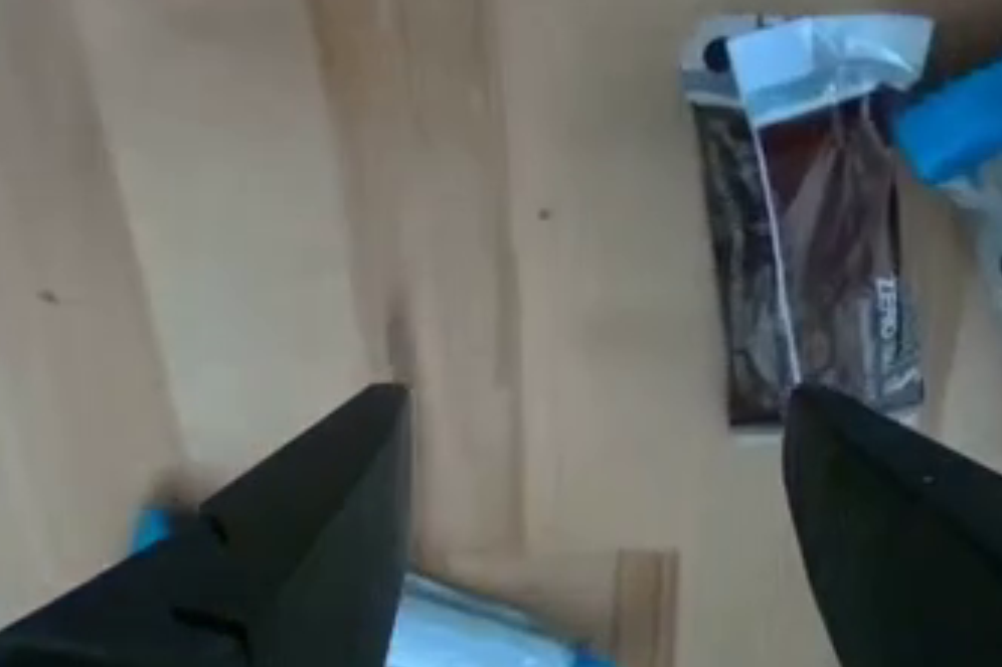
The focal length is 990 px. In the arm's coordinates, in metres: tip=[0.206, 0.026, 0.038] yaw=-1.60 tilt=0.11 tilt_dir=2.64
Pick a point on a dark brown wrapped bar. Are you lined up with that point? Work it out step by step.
Dark brown wrapped bar: pixel (807, 261)
Going straight down, the gripper lands at: (616, 255)
Offset right in the picture ~ 0.026 m
Offset up in the picture ~ 0.008 m
Picture right, in the arm's axes = (cos(yaw), sin(yaw)) = (cos(-1.60), sin(-1.60)) = (-0.029, -1.000)
Picture up, in the arm's axes = (-sin(yaw), cos(yaw)) = (1.000, -0.029)
Move = offset right * picture right + offset up * picture up = 0.026 * (-0.029, -1.000) + 0.008 * (1.000, -0.029) = (0.007, -0.026) m
New position = tip + move = (0.206, 0.026) + (0.007, -0.026) = (0.213, 0.000) m
Length of the move = sqrt(0.007**2 + (-0.026)**2) = 0.027 m
Lined up (within 0.02 m)? 0.027 >= 0.02, so no
